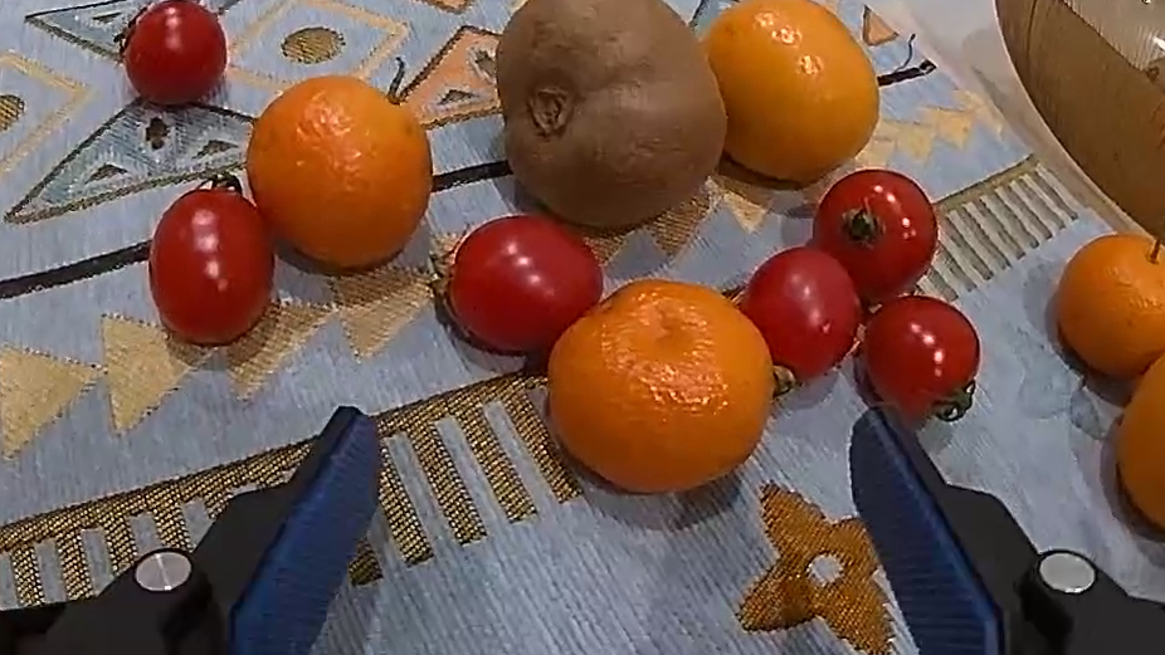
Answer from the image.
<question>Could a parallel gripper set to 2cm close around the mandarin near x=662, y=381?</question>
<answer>no</answer>
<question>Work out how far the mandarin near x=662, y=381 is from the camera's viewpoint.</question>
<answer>13.4cm</answer>
